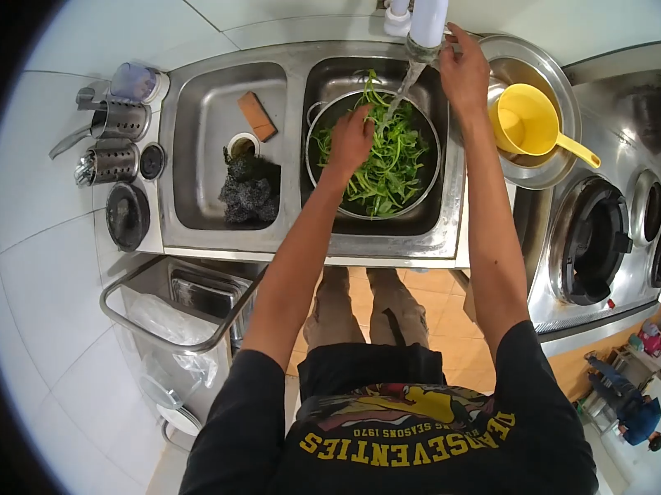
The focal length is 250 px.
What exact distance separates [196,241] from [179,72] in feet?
1.499

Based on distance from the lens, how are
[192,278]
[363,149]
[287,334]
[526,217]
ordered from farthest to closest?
[192,278] > [526,217] > [363,149] > [287,334]

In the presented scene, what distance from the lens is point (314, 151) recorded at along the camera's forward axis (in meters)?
0.558

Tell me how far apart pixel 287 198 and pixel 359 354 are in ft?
1.243

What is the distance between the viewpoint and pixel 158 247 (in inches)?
24.01

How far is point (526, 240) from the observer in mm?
487

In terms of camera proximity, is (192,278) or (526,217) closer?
(526,217)

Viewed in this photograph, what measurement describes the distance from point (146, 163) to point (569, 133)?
1018 millimetres

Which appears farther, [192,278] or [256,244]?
[192,278]

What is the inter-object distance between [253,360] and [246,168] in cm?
52.3

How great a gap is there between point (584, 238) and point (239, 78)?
3.315 feet

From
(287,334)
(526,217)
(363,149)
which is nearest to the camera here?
(287,334)

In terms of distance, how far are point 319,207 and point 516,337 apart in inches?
11.93

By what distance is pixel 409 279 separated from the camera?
4.220 ft

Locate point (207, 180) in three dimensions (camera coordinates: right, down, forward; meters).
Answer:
(-0.368, -0.194, 0.670)

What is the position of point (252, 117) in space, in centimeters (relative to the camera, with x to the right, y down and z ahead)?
(-21.6, -33.9, 58.6)

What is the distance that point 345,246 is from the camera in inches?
22.36

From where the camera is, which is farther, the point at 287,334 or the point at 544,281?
the point at 544,281

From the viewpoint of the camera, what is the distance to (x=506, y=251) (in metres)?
0.243

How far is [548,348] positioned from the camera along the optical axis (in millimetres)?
1208

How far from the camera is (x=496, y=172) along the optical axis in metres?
0.244

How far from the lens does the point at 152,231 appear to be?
0.597 meters

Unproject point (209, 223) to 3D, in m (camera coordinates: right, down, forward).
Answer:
(-0.342, -0.065, 0.652)
